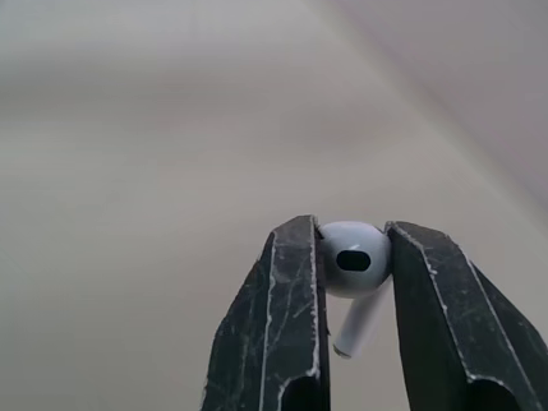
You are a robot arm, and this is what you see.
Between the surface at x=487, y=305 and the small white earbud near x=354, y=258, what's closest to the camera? The surface at x=487, y=305 is nearer.
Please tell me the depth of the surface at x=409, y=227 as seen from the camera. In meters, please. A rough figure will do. It's 0.09 m away.
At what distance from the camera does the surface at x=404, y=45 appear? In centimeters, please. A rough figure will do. The depth is 30 cm.
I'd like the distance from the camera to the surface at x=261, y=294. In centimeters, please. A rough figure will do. Looks like 7 cm.
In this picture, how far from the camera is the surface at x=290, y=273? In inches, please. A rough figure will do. Its depth is about 3 in.
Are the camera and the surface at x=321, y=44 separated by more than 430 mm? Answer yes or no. No
